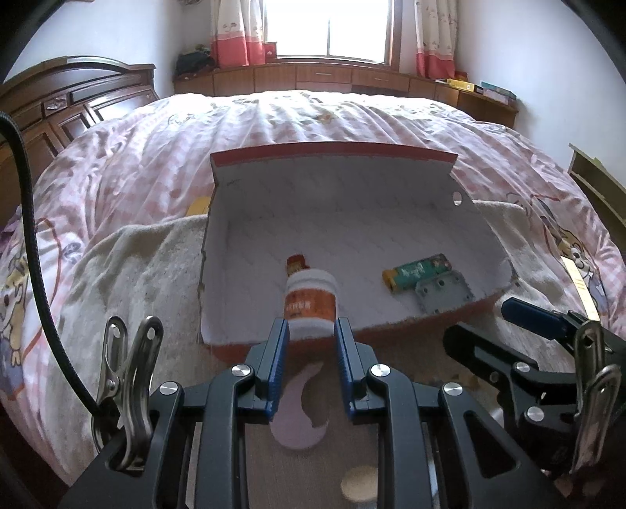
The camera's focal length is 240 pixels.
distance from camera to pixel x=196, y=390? Pixel x=196, y=390 lies at roughly 0.070 m from the camera.
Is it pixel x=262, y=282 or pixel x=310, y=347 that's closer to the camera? Pixel x=262, y=282 and pixel x=310, y=347 differ in depth, and the closer of them is pixel x=310, y=347.
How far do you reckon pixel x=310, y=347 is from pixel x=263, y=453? In the real scene, pixel x=310, y=347 and pixel x=263, y=453 are separated by 0.091 m, point to point.
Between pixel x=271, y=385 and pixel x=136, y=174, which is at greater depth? In terms of distance to the camera, between pixel x=271, y=385 and pixel x=136, y=174 the larger belongs to pixel x=136, y=174.
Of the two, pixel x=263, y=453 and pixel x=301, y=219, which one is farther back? Out of pixel x=263, y=453 and pixel x=301, y=219, the one further from the camera is pixel x=301, y=219.
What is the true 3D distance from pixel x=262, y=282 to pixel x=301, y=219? The vector from pixel x=262, y=282 to pixel x=301, y=219 has a length of 0.092 m.
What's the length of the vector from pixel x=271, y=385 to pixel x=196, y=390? A string stretched from pixel x=271, y=385 to pixel x=196, y=390 would measure 0.028 m.
